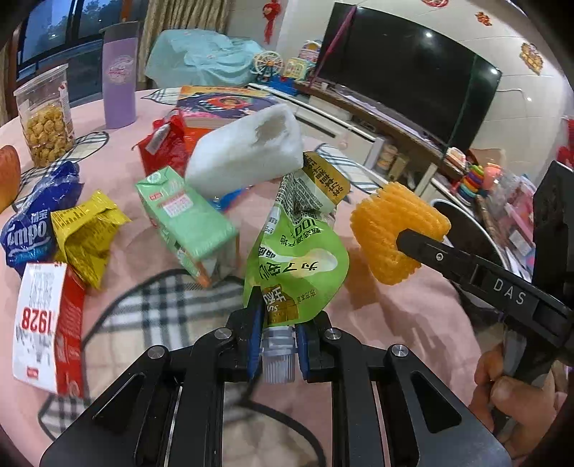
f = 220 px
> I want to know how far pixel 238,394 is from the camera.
I'd estimate 10.2 cm.
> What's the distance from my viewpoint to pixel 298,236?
Somewhere near 11.0 cm.
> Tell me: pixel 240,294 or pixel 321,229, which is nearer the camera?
Pixel 321,229.
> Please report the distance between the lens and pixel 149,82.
It's 156.3 cm away.
